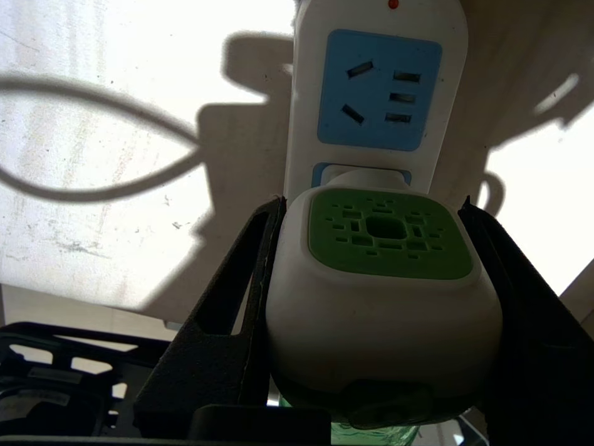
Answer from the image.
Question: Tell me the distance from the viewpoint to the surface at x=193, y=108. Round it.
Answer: 0.17 m

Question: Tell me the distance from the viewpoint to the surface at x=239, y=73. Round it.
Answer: 0.16 m

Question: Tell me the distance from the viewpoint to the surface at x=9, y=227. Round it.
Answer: 0.20 m

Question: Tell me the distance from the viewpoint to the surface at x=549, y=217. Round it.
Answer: 0.18 m

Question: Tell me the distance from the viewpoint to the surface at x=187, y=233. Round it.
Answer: 0.20 m

